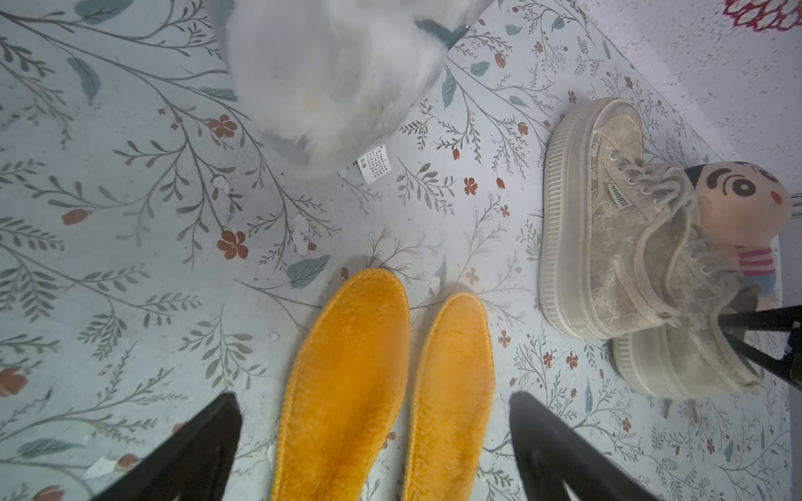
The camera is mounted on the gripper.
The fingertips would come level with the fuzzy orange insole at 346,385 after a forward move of 2.4 inches.
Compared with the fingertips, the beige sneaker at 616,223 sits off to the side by 8.1 inches to the right.
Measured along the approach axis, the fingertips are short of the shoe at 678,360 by 5.4 inches.
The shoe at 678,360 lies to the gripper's right.
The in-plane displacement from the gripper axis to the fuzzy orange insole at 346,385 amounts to 0.9 inches to the left and 2.6 inches down.
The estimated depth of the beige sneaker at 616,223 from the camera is 9.7 inches.
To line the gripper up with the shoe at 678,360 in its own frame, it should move 11.5 inches to the right and 5.1 inches down.
